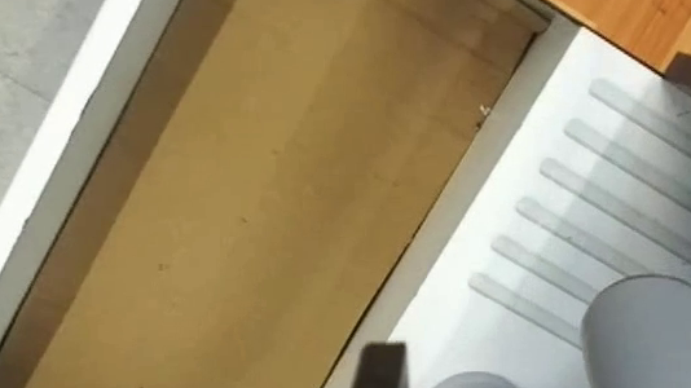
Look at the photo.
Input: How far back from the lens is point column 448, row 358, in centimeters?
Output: Around 39.5 cm.
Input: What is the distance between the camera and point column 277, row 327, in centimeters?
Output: Somewhere near 49.5 cm.
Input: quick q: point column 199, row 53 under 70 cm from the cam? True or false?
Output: True.
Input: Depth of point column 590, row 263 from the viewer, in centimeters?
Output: Maybe 38.3 cm.
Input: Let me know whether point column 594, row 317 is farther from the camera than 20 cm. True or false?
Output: True.
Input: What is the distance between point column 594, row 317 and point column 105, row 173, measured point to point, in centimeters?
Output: Around 29.4 cm, point to point.
